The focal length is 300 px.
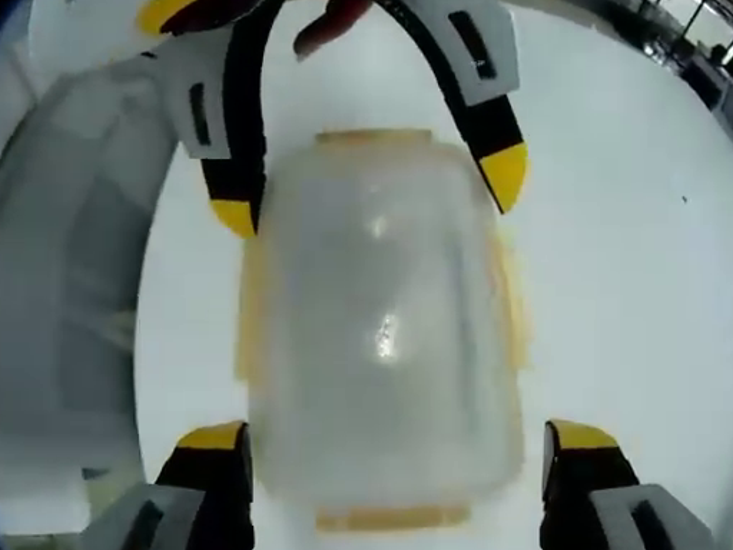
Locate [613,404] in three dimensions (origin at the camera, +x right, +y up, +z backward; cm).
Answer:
(18.0, -9.6, -15.3)

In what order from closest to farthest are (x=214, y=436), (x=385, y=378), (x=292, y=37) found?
(x=214, y=436) < (x=385, y=378) < (x=292, y=37)

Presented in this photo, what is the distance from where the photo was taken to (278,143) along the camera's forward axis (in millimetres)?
242

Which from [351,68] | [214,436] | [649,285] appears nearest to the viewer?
[214,436]

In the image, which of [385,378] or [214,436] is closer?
[214,436]

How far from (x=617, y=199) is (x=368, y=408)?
0.940 feet

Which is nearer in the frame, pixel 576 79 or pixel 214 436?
pixel 214 436

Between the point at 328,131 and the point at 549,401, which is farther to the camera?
the point at 328,131

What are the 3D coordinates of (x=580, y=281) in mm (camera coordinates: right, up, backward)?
(160, -4, -187)

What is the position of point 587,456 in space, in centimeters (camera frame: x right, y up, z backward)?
(6.3, -5.3, -5.9)

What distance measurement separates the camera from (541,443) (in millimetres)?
151

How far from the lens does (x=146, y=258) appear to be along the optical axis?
0.700 feet

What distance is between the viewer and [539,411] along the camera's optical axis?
159 millimetres

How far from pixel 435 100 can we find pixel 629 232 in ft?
0.732

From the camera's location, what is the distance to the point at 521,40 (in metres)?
0.313

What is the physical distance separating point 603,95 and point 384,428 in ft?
1.589

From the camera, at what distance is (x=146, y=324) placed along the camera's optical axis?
0.636 feet

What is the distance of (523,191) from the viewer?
215 mm

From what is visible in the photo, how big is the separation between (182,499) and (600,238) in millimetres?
298

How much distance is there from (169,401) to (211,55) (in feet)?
0.699

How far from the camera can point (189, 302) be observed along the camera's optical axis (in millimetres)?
198

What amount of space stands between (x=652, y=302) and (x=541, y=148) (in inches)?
6.95

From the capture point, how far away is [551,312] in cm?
18.1
